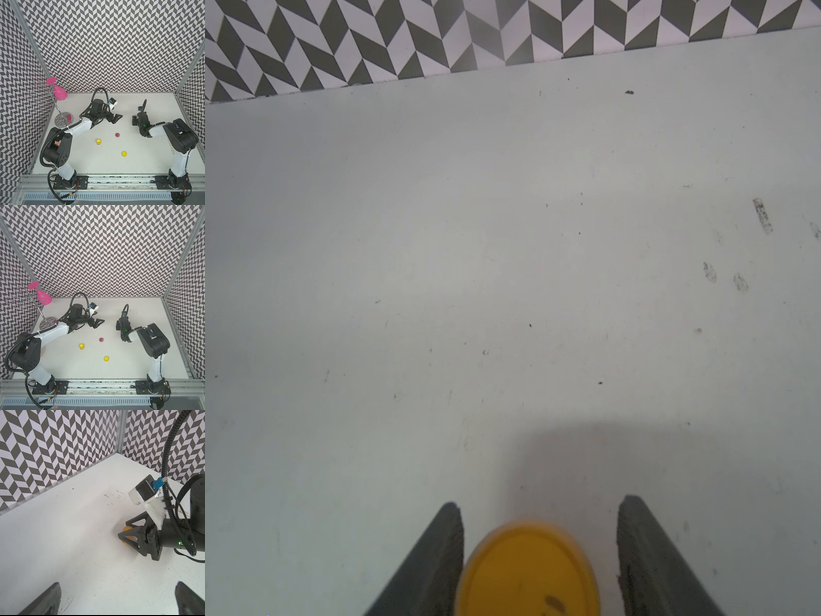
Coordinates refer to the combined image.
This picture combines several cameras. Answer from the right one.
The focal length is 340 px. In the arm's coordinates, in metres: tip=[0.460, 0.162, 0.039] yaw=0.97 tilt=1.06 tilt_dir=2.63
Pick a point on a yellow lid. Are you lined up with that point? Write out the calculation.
Yellow lid: at (527, 571)
Where the gripper would land if it went straight down: (537, 520)
Offset right in the image ≈ -0.003 m
Offset up in the image ≈ -0.011 m
Image right, in the arm's axes = (cos(yaw), sin(yaw)) = (cos(0.97), sin(0.97)) = (0.565, 0.825)
Image up, in the arm's axes = (-sin(yaw), cos(yaw)) = (-0.825, 0.565)
Move = offset right · image right + offset up · image up = -0.003 · (0.565, 0.825) + (-0.011) · (-0.825, 0.565) = (0.007, -0.009) m
Target = tip + move = (0.460, 0.162) + (0.007, -0.009) = (0.467, 0.153) m
Length of the move = √(0.007² + (-0.009)²) = 0.011 m
Lined up (within 0.02 m)? 0.011 < 0.02, so yes
